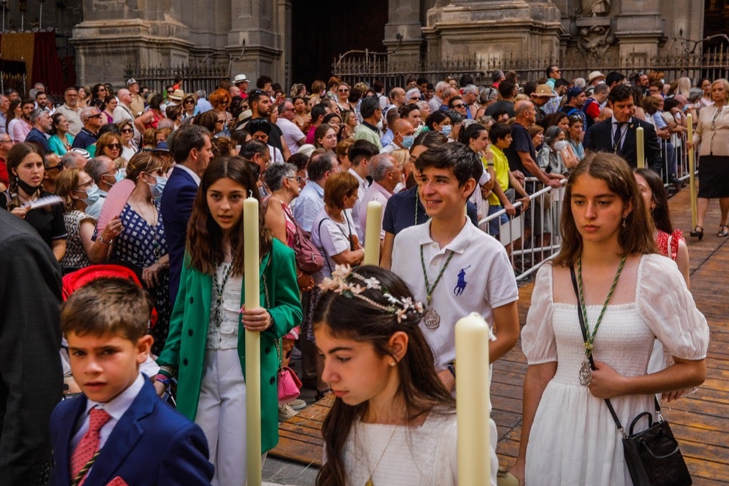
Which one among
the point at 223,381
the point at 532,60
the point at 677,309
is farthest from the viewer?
the point at 532,60

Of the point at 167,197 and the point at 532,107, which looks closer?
the point at 167,197

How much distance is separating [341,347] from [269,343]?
1641 millimetres

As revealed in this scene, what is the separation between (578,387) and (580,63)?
19981 mm

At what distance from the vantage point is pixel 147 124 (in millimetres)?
11891

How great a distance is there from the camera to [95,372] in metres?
2.28

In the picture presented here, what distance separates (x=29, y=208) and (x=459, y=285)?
132 inches

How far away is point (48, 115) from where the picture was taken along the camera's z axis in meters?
12.0

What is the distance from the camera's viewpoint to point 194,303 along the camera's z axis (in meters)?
3.75

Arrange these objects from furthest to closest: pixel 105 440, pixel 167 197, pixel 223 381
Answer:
pixel 167 197 → pixel 223 381 → pixel 105 440

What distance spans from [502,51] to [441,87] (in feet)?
20.5

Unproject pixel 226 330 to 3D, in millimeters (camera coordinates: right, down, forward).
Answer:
(-617, 393, 3786)

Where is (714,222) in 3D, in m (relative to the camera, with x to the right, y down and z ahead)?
(4.79, -0.29, 11.41)

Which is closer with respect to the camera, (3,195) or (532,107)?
(3,195)

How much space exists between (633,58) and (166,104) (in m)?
11.6

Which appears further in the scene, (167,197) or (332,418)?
(167,197)

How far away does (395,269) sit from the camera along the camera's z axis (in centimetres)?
391

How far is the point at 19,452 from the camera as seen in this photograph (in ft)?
8.45

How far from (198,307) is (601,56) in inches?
785

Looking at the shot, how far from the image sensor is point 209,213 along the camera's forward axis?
3809mm

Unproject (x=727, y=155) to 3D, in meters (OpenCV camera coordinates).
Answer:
(4.37, -1.05, 10.02)

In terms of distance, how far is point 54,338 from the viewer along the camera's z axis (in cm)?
271

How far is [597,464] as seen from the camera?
2.89 metres
